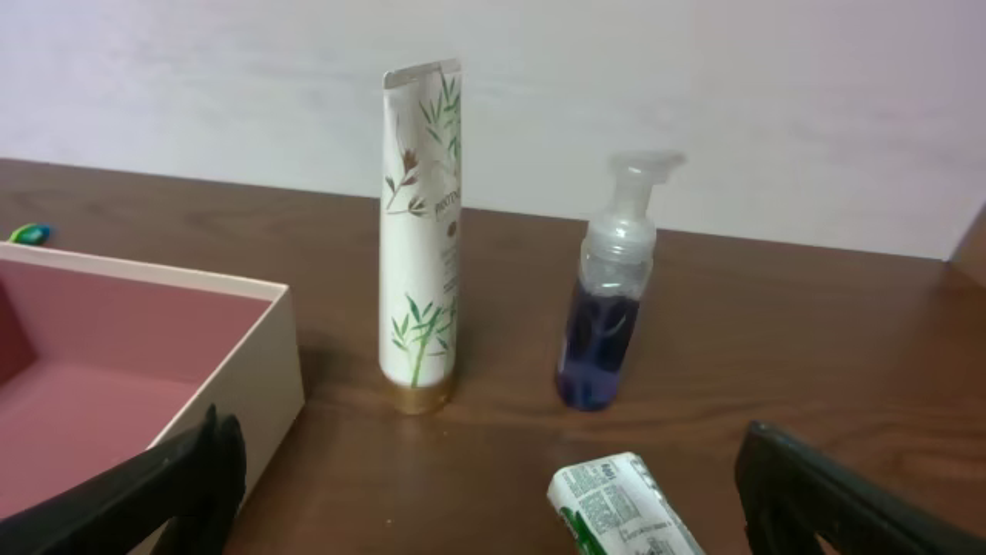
Please report the left/right offset of the green-white packet from the gripper. Use inches. Tell me briefly.
It comes to 2.6 inches to the right.
With 20 inches more along my pointing direction, would I still be short of the blue pump bottle?
no
To center the gripper on the blue pump bottle, go left or right? Tell me briefly.
I'd say right.
How far forward, along the gripper's axis, is the green-white packet from the tips of the jaws (inches)? Tell me briefly.
The green-white packet is 4.1 inches ahead.
Where is the green-white packet vertically relative to where my hand is pointing, in the wrist camera image (inches)? Tell me briefly.
Approximately 5.3 inches down.
